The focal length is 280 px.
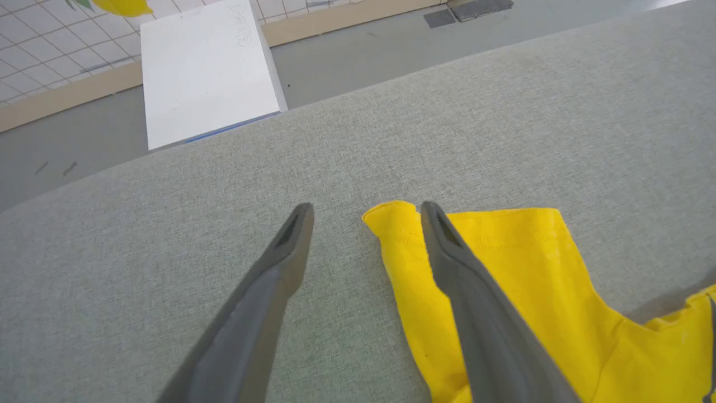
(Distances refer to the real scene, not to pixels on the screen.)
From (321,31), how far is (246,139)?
0.585 metres

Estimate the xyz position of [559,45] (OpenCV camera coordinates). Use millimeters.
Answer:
(167, -122, 220)

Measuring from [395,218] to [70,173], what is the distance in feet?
2.649

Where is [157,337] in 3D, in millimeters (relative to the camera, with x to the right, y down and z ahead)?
(-113, 83, 150)

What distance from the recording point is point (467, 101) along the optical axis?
0.655ft

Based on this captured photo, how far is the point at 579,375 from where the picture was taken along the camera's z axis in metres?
0.130

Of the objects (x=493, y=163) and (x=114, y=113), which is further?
(x=114, y=113)

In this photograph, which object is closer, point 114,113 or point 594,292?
point 594,292

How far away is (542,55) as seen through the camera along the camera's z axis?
215mm

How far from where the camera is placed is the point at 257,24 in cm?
52.3

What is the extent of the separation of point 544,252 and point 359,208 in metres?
0.106

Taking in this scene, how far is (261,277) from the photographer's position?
3.00 inches

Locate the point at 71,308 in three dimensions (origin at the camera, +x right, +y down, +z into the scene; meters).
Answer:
(-0.176, 0.072, 0.158)

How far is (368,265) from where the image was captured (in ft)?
0.519

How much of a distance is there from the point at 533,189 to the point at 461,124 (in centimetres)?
6.3

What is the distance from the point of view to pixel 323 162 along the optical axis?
0.185 metres

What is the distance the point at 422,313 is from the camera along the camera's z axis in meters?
0.136

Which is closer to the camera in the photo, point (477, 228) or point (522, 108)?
point (477, 228)

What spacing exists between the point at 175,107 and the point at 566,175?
54.4cm

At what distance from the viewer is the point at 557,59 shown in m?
0.213

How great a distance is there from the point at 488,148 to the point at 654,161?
0.367 feet

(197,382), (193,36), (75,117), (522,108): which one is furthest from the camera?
(75,117)

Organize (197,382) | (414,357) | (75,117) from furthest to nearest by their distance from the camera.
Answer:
(75,117) > (414,357) > (197,382)
